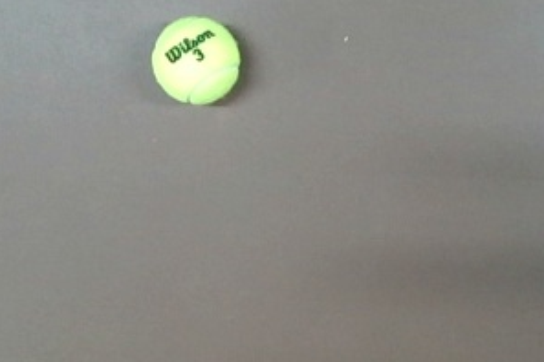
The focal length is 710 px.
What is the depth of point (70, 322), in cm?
64.3
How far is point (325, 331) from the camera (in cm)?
64.1
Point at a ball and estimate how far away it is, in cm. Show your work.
Location: (195, 53)
Opposite edges: (152, 60), (239, 60)
Span in pixels = 239 − 152 = 87 px
Real span ≈ 6.7 cm
Distance = focal length × real span ÷ span in pixels = 710 × 6.7 ÷ 87 = 54.7 cm
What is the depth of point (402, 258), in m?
0.628
